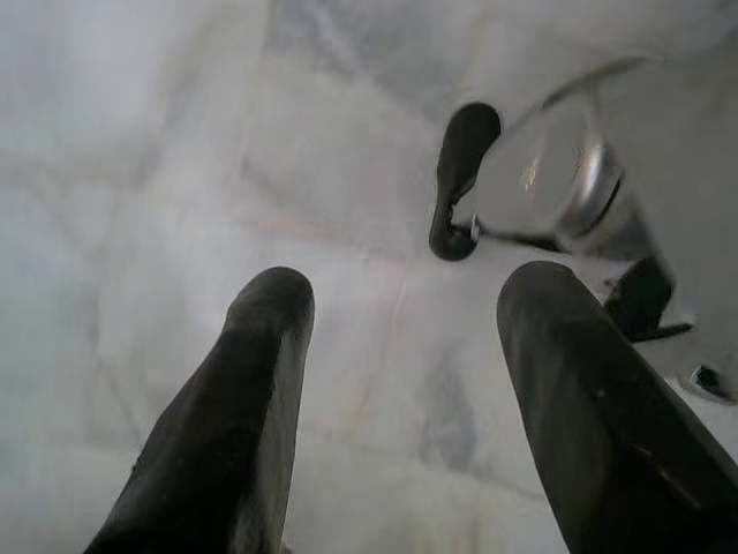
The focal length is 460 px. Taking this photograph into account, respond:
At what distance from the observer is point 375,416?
2.089 ft

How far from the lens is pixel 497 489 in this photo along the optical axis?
0.66 metres

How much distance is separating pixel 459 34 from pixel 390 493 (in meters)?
0.60

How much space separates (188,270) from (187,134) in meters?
0.17

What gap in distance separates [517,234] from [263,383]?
0.22m

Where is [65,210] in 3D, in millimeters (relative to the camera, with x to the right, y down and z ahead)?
(-391, -91, 589)

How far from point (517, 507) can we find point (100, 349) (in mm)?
623

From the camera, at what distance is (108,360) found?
0.63 meters

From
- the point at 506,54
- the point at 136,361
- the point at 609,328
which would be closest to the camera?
the point at 609,328

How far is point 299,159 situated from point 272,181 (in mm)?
42

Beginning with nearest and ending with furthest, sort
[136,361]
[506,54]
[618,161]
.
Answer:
[618,161], [506,54], [136,361]

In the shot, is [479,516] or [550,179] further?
[479,516]

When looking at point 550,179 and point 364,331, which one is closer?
point 550,179

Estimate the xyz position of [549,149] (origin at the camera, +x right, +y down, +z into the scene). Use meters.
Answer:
(0.090, -0.066, 0.232)

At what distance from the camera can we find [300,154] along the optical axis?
571mm

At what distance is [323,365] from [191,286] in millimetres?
201

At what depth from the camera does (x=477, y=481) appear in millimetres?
657

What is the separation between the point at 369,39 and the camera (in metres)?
0.53

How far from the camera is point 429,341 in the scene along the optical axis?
616mm

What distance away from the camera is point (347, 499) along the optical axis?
0.66m

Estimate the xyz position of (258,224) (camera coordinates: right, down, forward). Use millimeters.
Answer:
(-140, -71, 583)

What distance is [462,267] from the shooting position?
0.59 m

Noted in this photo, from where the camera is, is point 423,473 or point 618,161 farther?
point 423,473
